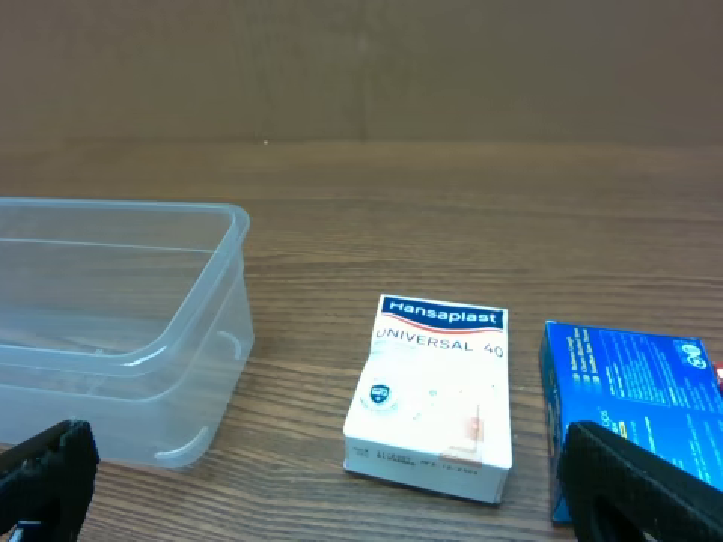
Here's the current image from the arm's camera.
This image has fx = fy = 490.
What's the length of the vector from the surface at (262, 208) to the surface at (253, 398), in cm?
23.6 cm

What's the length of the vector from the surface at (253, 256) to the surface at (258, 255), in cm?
0.4 cm

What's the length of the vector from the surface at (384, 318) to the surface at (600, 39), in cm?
40.7 cm

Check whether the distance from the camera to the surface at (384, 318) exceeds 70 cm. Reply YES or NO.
NO

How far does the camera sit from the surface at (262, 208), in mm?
487 mm

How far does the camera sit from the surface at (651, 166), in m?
0.522 m

